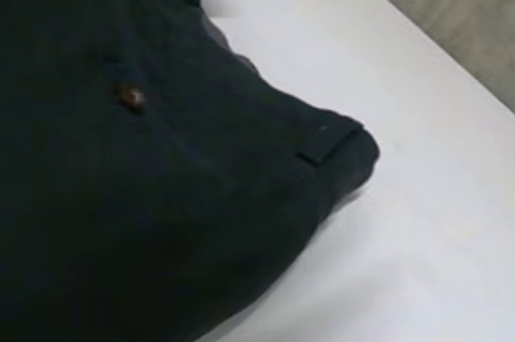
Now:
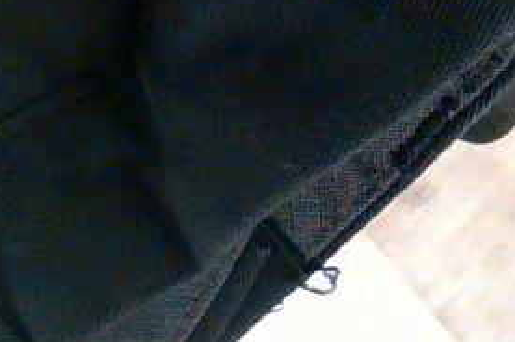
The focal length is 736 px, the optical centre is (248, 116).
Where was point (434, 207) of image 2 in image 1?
out of view
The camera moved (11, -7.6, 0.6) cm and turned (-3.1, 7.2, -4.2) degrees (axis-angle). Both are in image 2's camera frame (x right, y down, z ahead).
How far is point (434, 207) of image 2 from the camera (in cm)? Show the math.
Same point in image 1: out of view, so can't triangulate
Depth: about 65.6 cm
